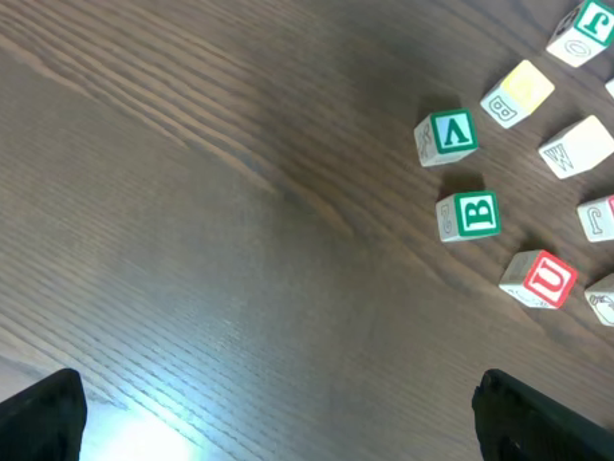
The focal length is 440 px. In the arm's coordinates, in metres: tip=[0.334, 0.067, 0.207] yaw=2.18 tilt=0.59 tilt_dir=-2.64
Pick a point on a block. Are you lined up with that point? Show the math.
Block: at (522, 91)
Where the gripper would land: (252, 329)
Gap right in the picture ≈ 0.186 m
Gap up in the picture ≈ 0.169 m
Picture right, in the arm's axes = (cos(yaw), sin(yaw)) = (cos(2.18), sin(2.18)) = (-0.572, 0.820)
Picture up, in the arm's axes = (-sin(yaw), cos(yaw)) = (-0.820, -0.572)
Move = gap right * picture right + gap up * picture up = 0.186 * (-0.572, 0.820) + 0.169 * (-0.820, -0.572) = (-0.245, 0.056) m
New position = tip + move = (0.334, 0.067) + (-0.245, 0.056) = (0.089, 0.123) m
Distance to move = sqrt((-0.245)^2 + 0.056^2) = 0.251 m
Lined up (within 0.02 m)? 0.251 >= 0.02, so no
